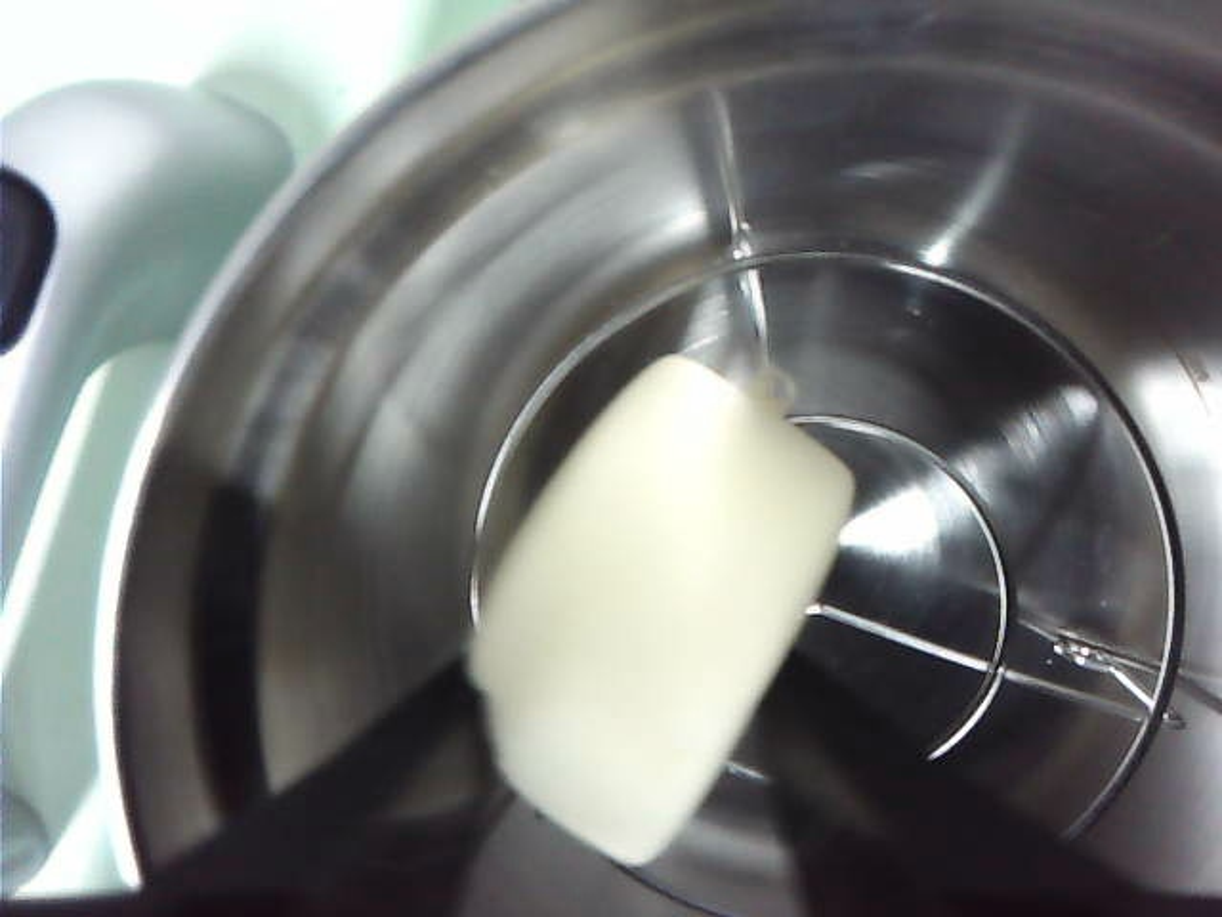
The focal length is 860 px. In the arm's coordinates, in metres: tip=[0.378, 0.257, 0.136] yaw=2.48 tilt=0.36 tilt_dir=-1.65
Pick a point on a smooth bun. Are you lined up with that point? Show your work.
Smooth bun: at (659, 602)
Where the gripper would land: (633, 662)
Error right in the image ≈ 0.008 m
Error up in the image ≈ 0.015 m
Image right, in the arm's axes = (cos(yaw), sin(yaw)) = (cos(2.48), sin(2.48)) = (-0.789, 0.614)
Image up, in the arm's axes = (-sin(yaw), cos(yaw)) = (-0.614, -0.789)
Move = error right * image right + error up * image up = 0.008 * (-0.789, 0.614) + 0.015 * (-0.614, -0.789) = (-0.016, -0.007) m
New position = tip + move = (0.378, 0.257) + (-0.016, -0.007) = (0.362, 0.250) m
Distance to move = sqrt((-0.016)^2 + (-0.007)^2) = 0.017 m
Lined up (within 0.02 m)? 0.017 < 0.02, so yes
